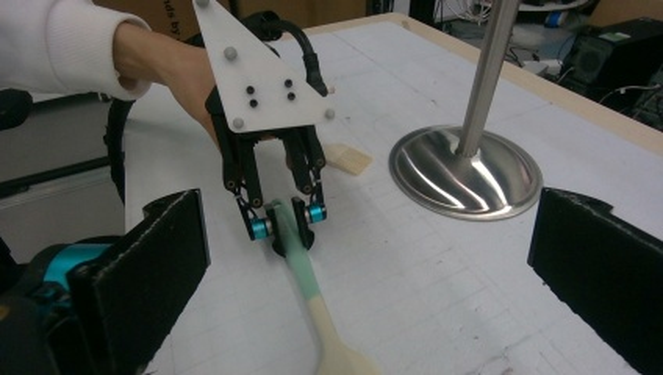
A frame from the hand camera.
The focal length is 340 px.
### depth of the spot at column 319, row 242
Somewhere near 282mm.

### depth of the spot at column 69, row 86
Somewhere near 290mm.

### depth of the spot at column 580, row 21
Somewhere near 2381mm.

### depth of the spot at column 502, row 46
Somewhere near 259mm.

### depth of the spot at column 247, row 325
Somewhere near 232mm.

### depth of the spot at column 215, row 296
Somewhere near 250mm.

